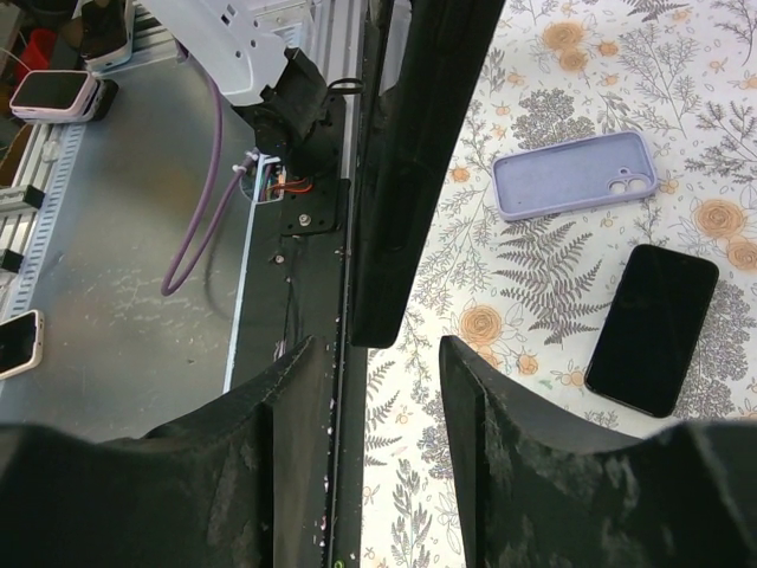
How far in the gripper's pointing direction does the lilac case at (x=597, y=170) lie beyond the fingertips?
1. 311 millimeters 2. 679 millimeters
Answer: 1
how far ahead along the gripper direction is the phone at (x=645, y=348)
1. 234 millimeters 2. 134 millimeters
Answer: 2
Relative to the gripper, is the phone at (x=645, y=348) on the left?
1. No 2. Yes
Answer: 1
